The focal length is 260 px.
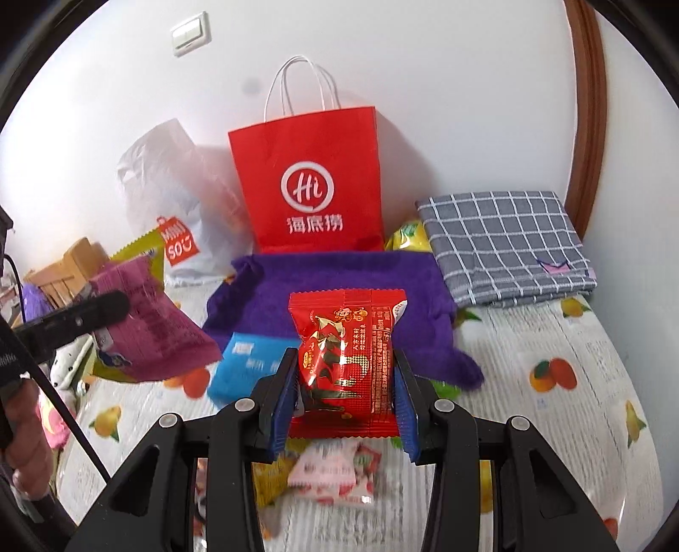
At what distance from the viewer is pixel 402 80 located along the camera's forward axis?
1.105ft

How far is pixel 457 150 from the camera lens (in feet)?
1.34

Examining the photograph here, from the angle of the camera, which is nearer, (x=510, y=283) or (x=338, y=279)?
(x=510, y=283)

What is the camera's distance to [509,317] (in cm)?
33.0

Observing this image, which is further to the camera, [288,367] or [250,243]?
[250,243]

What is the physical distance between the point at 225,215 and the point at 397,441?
439 millimetres

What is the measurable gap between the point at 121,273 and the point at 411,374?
0.569 feet

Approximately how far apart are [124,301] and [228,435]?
11.9 cm

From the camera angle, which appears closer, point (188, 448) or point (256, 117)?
point (188, 448)

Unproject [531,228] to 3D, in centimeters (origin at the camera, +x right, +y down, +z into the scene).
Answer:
(35.9, -11.6, 40.2)

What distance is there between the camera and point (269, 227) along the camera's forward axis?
0.43m

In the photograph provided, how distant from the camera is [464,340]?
12.24 inches

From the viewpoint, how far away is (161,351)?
135 mm

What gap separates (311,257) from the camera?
45.2cm

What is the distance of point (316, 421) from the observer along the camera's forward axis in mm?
98

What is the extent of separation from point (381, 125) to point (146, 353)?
469mm

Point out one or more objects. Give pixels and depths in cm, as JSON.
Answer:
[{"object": "red snack packet", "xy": [348, 361], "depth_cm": 9.9}, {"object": "purple cloth", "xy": [339, 271], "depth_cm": 44.9}, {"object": "fruit-print cover", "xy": [552, 382], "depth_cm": 23.2}, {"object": "blue box", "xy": [246, 370], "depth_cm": 24.1}, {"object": "folded grey checked cloth", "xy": [505, 246], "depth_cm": 39.2}, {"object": "yellow packet", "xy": [408, 238], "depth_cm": 43.8}]

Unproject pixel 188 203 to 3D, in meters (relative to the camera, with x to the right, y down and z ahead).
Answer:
(-0.261, -0.143, 0.364)
